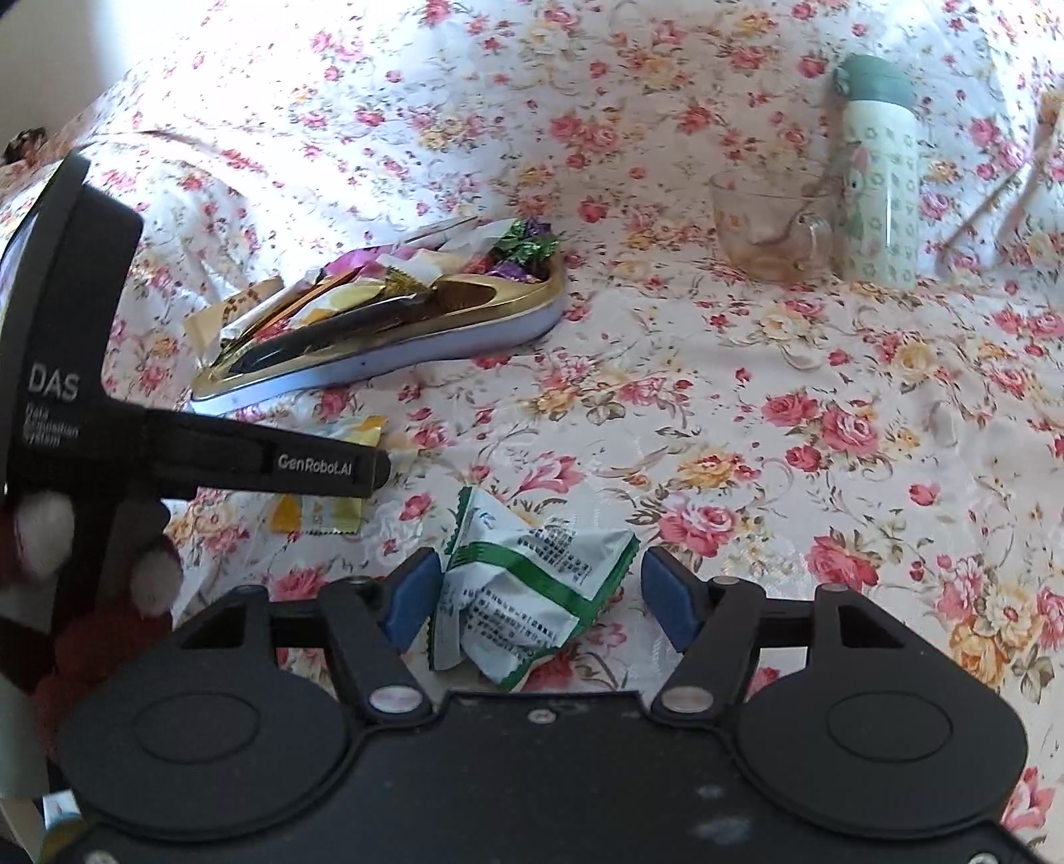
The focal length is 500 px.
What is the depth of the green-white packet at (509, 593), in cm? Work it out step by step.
Actual size: about 4.1 cm
Edges: (445, 576), (594, 617)
Apparent size = sqrt((594 - 445)^2 + (617 - 576)^2) = 155 px
Depth = focal length * actual size / apparent size = 500 * 4.1 / 155 = 13.2 cm
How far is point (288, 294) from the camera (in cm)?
36.3
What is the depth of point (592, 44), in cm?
28.7
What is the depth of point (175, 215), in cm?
35.2
